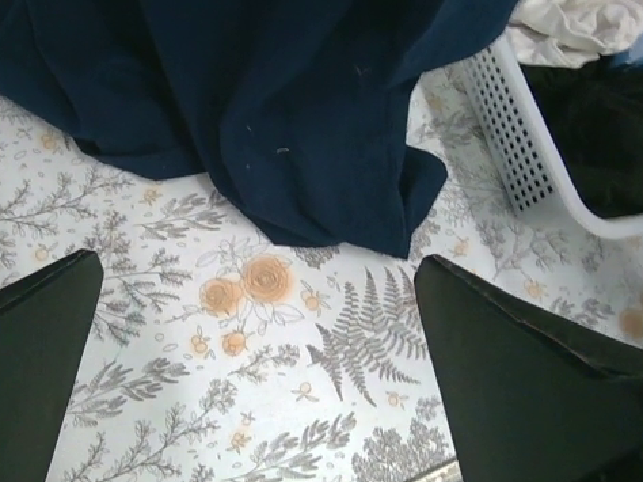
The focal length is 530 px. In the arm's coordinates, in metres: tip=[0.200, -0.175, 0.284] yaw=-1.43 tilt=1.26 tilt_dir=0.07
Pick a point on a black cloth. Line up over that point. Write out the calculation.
Black cloth: pixel (227, 22)
Where the gripper would land: (179, 357)
Gap right in the picture ≈ 0.007 m
Gap up in the picture ≈ 0.187 m
Picture right, in the arm's axes = (cos(yaw), sin(yaw)) = (cos(-1.43), sin(-1.43)) = (0.140, -0.990)
Picture up, in the arm's axes = (-sin(yaw), cos(yaw)) = (0.990, 0.140)
Move = gap right × picture right + gap up × picture up = 0.007 × (0.140, -0.990) + 0.187 × (0.990, 0.140) = (0.186, 0.019) m
New position = tip + move = (0.200, -0.175) + (0.186, 0.019) = (0.386, -0.156) m
Length of the move = √(0.186² + 0.019²) = 0.187 m
Lined up before the move (within 0.02 m)? 0.187 ≥ 0.02, so no
